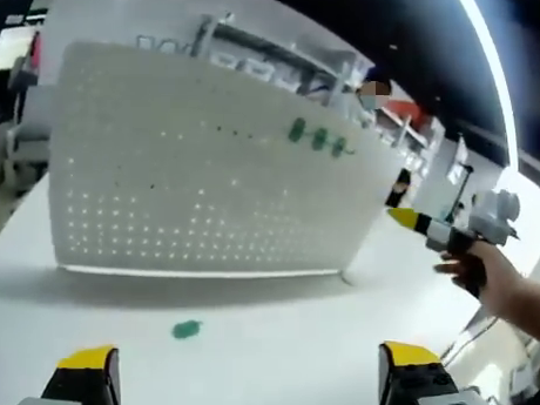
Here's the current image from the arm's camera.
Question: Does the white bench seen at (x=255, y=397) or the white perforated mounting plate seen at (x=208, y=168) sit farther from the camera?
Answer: white perforated mounting plate

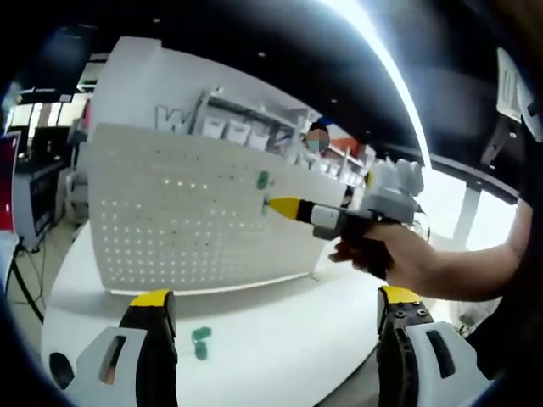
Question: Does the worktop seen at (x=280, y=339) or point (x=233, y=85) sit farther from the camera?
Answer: point (x=233, y=85)

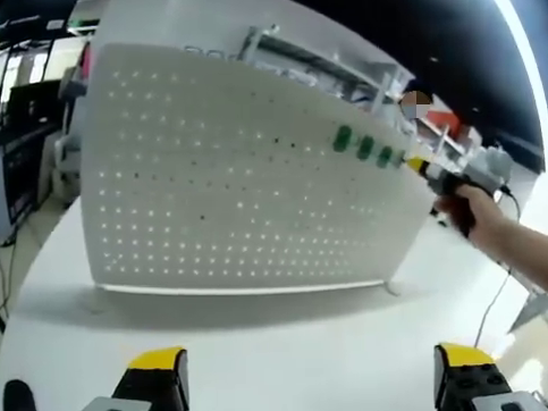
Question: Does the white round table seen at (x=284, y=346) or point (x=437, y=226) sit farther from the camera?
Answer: point (x=437, y=226)

